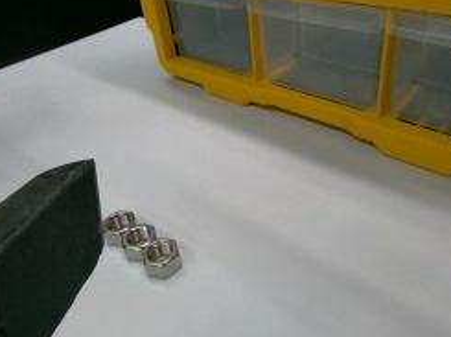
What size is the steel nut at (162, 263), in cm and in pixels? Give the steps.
Actual span ≈ 2.3 cm
Edge pixels: (162, 240), (162, 278)
Span in the image = 278 − 240 = 38 px
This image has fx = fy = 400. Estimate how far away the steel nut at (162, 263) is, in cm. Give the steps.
Depth = focal length × actual span / span in the image = 400 × 2.3 / 38 = 24.2 cm
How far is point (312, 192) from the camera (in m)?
0.276
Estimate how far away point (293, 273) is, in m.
0.223
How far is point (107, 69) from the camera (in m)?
0.498
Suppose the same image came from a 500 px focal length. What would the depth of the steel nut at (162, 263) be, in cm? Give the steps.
Depth = focal length × actual span / span in the image = 500 × 2.3 / 38 = 30.3 cm
